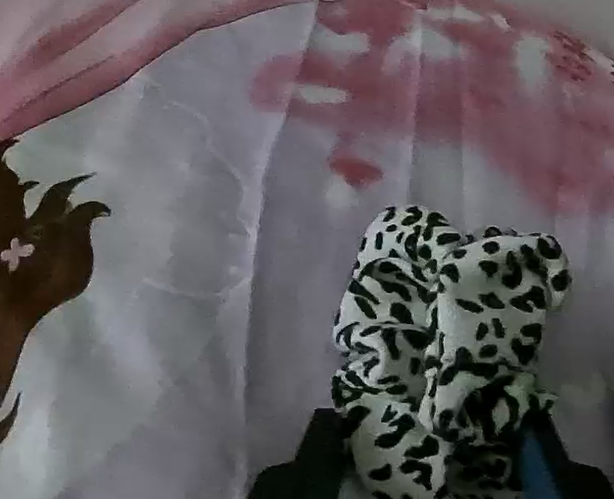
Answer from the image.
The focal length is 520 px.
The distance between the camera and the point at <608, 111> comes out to 20.6 cm.
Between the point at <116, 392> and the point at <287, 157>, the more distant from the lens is the point at <287, 157>.
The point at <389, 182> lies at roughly 16.1 cm from the camera.
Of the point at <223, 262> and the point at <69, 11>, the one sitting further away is the point at <69, 11>.
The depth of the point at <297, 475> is 9.1 cm.
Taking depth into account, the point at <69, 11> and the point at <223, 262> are 14.1 cm apart.
